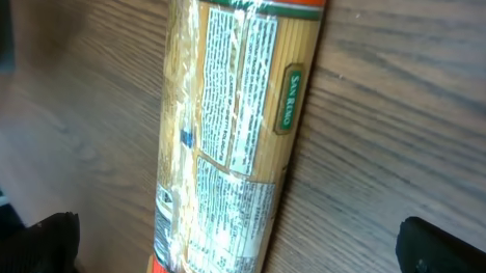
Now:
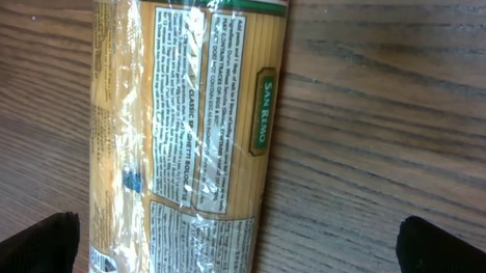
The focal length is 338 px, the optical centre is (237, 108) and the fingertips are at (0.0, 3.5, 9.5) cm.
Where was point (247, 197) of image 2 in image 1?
[270, 167]
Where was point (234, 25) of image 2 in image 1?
[267, 27]
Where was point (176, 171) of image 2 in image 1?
[216, 137]
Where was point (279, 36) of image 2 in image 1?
[310, 37]
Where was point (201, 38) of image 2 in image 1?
[241, 36]
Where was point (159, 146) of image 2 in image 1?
[205, 116]
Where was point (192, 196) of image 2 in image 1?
[227, 158]
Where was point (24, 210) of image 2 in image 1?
[118, 144]
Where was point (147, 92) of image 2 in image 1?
[200, 73]
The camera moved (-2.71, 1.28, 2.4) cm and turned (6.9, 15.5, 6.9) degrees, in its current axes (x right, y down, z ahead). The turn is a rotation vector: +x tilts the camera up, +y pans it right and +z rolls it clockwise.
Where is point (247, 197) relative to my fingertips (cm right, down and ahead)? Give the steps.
Same point in image 1: (270, 167)
Lens distortion: small
Without the rotation = (270, 167) rotated by (-6.9, -15.5, -6.9) degrees = (187, 212)
Shift in x = 187 - 247 = -60 px
Pixels from centre = 187 - 237 = -50 px
Depth = (focal length * move right - pixels from centre * move ahead) / shift = (338 * (-2.71) - (-50) * 2.4) / (-60) = (-915.98 - (-120)) / (-60) = -795.98 / (-60) = 13.3 cm
Right of the camera = (x - centre x) * depth / focal length = (247 - 237) * 13.3 / 338 = 0.4 cm
Down from the camera = (y - centre y) * depth / focal length = (197 - 108) * 13.3 / 338 = 3.5 cm
From the fingertips = (right, down, depth) - fingertips = (0.4, 3.5, 13.3) - (0.0, 3.5, 9.5) = (0.4, 0.0, 3.8) cm
Between the fingers? no
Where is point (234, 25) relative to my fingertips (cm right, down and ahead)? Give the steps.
Same point in image 1: (267, 27)
Lens distortion: small
Without the rotation = (267, 27) rotated by (-6.9, -15.5, -6.9) degrees = (168, 71)
Shift in x = 168 - 234 = -66 px
Pixels from centre = 168 - 237 = -69 px
Depth = (focal length * move right - pixels from centre * move ahead) / shift = (338 * (-2.71) - (-69) * 2.4) / (-66) = (-915.98 - (-165.6)) / (-66) = -750.38 / (-66) = 11.4 cm
Right of the camera = (x - centre x) * depth / focal length = (234 - 237) * 11.4 / 338 = -0.1 cm
Down from the camera = (y - centre y) * depth / focal length = (25 - 108) * 11.4 / 338 = -2.8 cm
From the fingertips = (right, down, depth) - fingertips = (-0.1, -2.8, 11.4) - (0.0, 3.5, 9.5) = (-0.1, -6.3, 1.9) cm
Between the fingers? no
